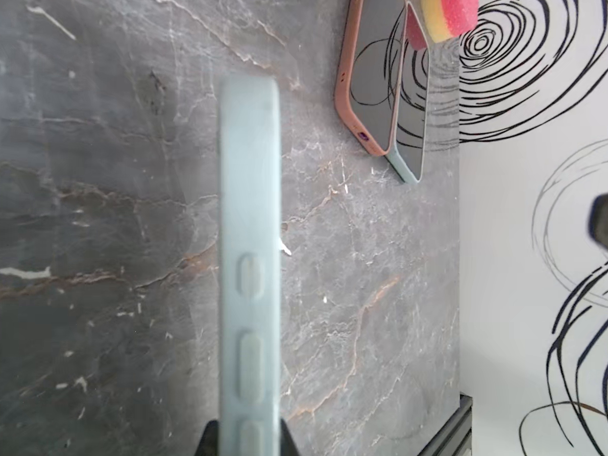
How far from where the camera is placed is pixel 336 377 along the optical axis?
9.18 inches

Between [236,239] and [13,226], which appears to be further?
[13,226]

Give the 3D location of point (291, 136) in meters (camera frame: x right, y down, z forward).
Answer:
(-0.009, -0.049, 0.201)

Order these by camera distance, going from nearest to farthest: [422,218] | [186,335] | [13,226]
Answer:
[13,226] < [186,335] < [422,218]

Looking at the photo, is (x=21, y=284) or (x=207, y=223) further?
(x=207, y=223)

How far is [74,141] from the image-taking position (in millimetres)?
100

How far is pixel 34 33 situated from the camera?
9.2cm

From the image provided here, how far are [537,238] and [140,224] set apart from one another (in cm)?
55.7

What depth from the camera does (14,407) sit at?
0.083 meters

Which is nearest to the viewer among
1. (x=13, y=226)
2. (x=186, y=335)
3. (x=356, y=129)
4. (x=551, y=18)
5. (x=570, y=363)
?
(x=13, y=226)

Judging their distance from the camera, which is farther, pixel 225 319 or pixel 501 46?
pixel 501 46

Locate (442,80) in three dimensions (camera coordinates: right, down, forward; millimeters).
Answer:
(166, -172, 472)

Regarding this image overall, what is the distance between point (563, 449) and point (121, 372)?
58.9 cm

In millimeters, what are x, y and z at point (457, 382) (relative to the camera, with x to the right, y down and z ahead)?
(198, 194, 492)

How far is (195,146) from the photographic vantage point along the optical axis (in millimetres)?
141

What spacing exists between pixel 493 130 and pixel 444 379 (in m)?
0.353

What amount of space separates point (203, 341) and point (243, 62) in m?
0.126

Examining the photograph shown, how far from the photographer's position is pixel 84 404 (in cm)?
9.9

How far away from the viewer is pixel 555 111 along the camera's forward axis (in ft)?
1.771

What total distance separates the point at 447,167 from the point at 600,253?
21.0 centimetres

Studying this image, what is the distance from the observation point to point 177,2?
137 mm

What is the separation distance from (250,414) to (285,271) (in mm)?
132

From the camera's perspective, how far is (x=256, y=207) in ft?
0.203
